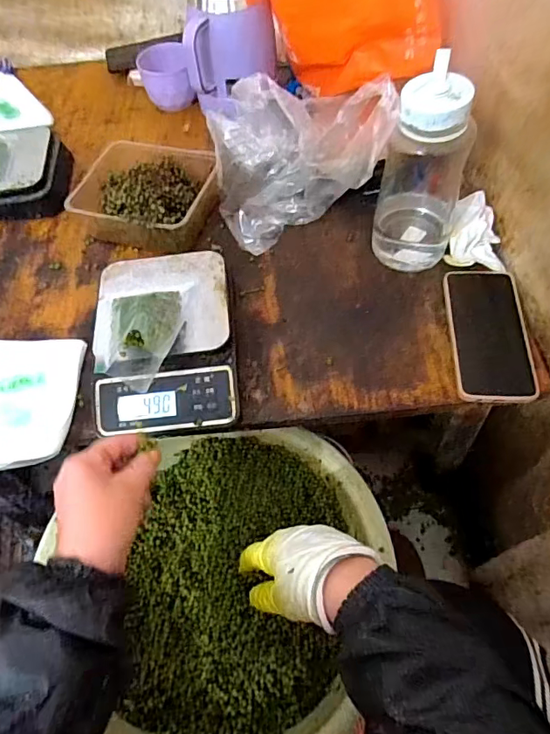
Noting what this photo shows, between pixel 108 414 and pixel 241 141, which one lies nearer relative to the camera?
pixel 108 414

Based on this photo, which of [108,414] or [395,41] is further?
[395,41]

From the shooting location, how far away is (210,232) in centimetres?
65.1

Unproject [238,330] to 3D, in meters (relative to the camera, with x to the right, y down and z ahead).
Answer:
(-0.043, -0.043, 0.575)

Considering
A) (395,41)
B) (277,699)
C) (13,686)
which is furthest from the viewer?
(395,41)

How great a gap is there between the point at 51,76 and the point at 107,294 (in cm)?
60.9

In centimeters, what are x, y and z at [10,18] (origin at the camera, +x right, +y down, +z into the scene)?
(-47.3, -62.3, 87.5)

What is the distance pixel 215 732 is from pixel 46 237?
0.636 meters

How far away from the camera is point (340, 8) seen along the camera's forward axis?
0.621m

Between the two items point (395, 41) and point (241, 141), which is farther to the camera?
point (395, 41)

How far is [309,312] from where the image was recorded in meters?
0.587

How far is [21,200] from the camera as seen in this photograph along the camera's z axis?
0.674 meters

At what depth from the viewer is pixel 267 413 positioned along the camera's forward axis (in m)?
0.516

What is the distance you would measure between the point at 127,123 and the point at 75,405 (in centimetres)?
53.9

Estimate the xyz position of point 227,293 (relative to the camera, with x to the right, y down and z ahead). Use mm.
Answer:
(-53, -82, 543)

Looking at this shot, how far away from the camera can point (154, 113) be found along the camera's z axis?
82.9 cm

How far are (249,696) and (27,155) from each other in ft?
2.451

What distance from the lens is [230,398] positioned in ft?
1.657

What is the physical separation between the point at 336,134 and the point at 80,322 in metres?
0.369

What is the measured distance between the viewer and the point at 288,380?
53.7cm

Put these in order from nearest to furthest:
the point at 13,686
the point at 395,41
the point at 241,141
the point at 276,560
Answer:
the point at 13,686, the point at 276,560, the point at 241,141, the point at 395,41

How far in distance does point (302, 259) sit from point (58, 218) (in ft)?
1.164

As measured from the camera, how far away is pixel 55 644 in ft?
0.977
